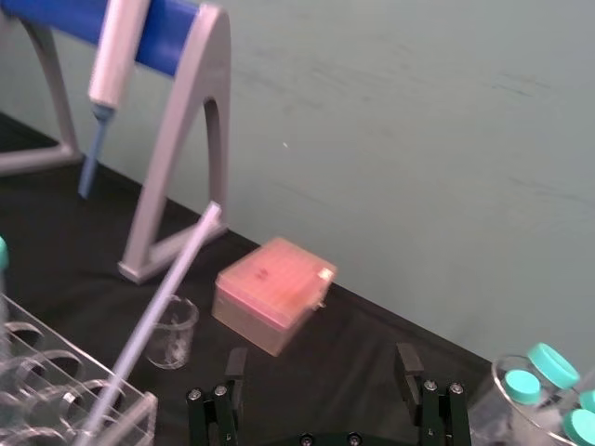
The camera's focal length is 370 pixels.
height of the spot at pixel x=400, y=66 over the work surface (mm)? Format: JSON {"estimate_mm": 261}
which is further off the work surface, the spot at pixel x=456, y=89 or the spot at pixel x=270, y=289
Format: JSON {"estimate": "spot at pixel x=456, y=89"}
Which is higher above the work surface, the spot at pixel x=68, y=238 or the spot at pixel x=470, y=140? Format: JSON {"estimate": "spot at pixel x=470, y=140"}
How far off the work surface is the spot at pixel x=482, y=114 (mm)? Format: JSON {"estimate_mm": 231}
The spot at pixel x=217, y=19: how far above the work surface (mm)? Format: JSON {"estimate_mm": 259}
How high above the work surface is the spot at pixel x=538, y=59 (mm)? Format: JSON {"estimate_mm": 327}
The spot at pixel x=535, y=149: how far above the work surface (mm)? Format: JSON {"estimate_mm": 209}
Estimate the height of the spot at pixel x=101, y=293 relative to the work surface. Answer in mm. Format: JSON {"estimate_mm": 0}
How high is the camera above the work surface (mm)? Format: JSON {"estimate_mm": 275}
